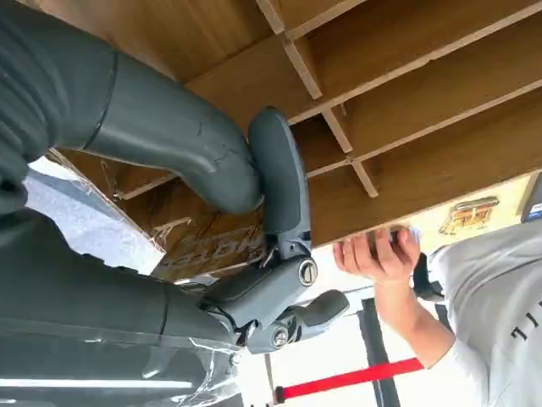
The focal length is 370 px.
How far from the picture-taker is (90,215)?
1.77 metres

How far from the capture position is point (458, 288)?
2.929 feet

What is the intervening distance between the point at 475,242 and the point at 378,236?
536 mm

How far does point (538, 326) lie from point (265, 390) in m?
0.93

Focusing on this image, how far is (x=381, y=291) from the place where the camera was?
68.6 centimetres

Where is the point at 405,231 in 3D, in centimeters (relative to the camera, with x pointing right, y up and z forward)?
(18.8, -3.9, 50.7)

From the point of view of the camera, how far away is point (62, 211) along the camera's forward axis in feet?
5.61

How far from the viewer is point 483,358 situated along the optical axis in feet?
2.46

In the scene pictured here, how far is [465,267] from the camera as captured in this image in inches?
34.93

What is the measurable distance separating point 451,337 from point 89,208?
5.175ft

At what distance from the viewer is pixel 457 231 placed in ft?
1.74

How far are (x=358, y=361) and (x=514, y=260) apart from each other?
2.97m

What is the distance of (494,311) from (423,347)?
186 mm

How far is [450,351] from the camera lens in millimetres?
729

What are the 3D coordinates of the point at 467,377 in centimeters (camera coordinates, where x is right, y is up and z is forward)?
(39.5, -35.1, 71.7)

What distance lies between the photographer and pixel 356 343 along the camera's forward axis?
11.695ft

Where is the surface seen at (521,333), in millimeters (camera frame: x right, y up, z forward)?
(509, -265, 720)
